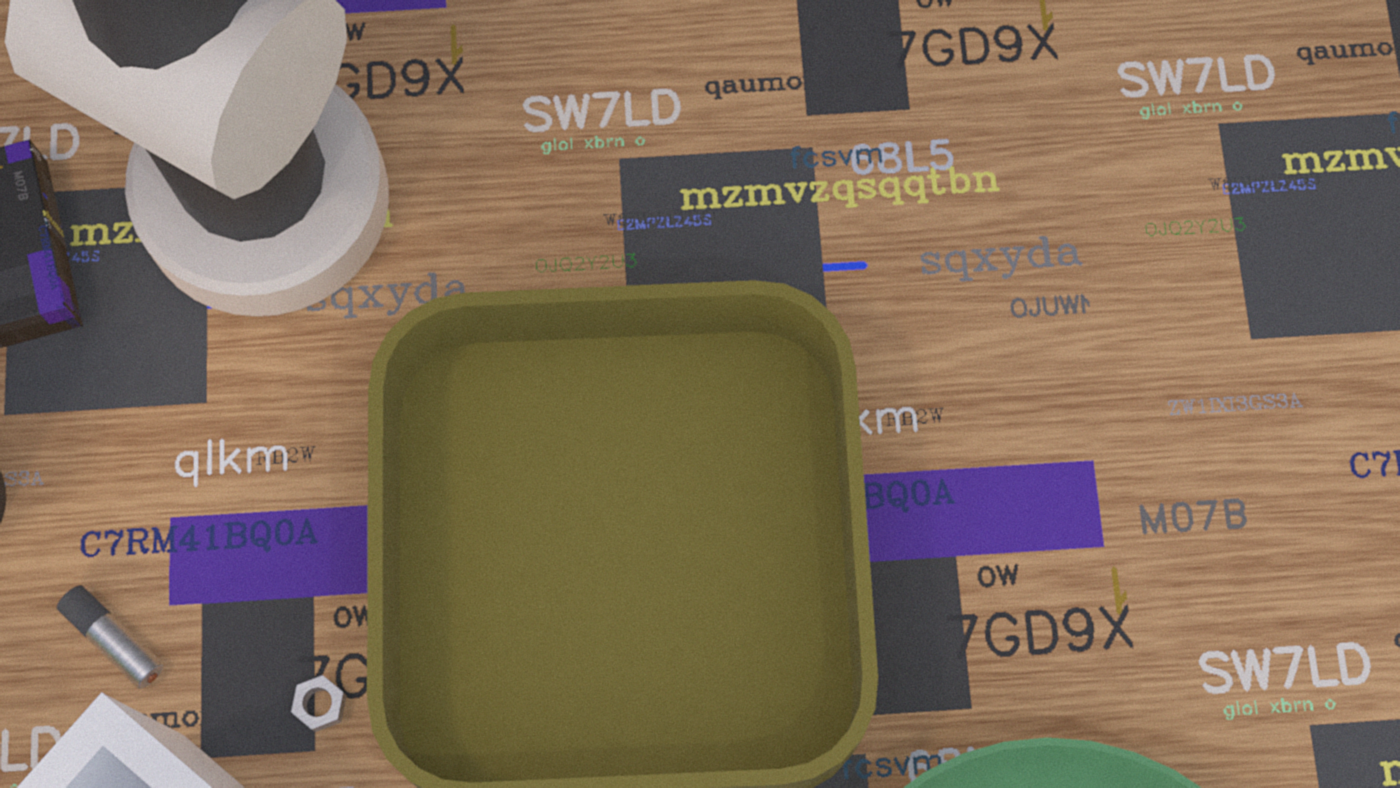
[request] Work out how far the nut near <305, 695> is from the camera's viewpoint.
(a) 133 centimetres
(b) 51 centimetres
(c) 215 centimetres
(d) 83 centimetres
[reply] (d) 83 centimetres
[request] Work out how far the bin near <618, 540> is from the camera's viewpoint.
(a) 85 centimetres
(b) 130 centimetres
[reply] (a) 85 centimetres
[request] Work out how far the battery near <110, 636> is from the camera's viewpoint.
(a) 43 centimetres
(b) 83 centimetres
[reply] (b) 83 centimetres
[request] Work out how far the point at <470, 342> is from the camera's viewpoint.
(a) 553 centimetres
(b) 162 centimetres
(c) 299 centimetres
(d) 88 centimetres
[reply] (d) 88 centimetres
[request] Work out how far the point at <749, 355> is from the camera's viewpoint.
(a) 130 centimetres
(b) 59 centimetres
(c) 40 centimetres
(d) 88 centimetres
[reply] (d) 88 centimetres
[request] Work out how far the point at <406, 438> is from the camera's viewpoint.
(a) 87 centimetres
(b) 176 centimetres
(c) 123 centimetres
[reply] (a) 87 centimetres
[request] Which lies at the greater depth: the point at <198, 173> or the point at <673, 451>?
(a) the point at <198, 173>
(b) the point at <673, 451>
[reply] (b) the point at <673, 451>
